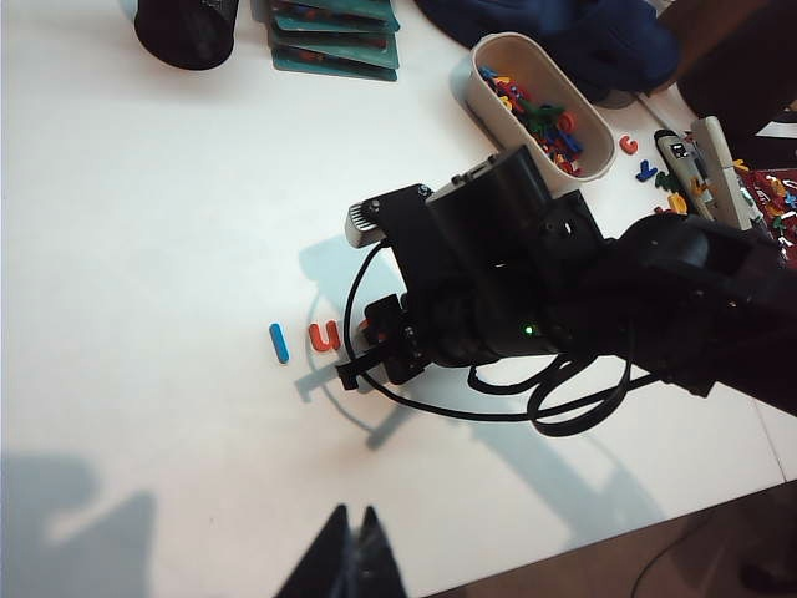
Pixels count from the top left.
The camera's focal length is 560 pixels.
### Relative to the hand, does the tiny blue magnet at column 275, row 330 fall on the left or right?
left

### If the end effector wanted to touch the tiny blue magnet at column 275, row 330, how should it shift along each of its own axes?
left 3.8 inches, down 6.1 inches and forward 12.1 inches

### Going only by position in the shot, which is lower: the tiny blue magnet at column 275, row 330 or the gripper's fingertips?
the gripper's fingertips

